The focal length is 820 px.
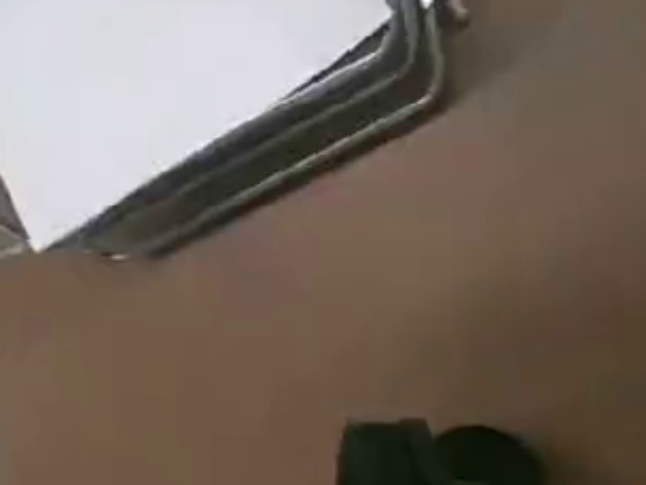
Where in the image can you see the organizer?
[403, 34]

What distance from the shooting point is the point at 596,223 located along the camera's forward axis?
500 millimetres

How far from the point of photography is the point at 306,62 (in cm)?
36.1

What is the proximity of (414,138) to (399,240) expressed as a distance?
0.064 meters

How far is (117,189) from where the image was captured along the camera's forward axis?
1.273 ft

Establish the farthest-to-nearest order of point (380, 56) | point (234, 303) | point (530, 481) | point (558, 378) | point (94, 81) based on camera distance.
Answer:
point (234, 303) → point (558, 378) → point (530, 481) → point (94, 81) → point (380, 56)

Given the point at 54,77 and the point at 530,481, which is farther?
the point at 530,481

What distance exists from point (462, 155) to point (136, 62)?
21.9 centimetres

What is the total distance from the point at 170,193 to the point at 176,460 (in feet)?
0.755

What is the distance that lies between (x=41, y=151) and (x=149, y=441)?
0.263 metres

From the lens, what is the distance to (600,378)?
510 mm

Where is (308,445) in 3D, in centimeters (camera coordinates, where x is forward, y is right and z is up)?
(55.5, -1.1, -13.4)

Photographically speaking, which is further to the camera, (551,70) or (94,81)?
(551,70)

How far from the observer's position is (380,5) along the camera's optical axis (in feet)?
1.138

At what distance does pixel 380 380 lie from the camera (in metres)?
0.539

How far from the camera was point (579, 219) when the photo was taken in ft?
1.645

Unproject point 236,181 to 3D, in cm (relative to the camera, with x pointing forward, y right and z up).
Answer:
(51.0, -5.5, 3.9)

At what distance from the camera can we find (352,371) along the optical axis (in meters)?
0.543
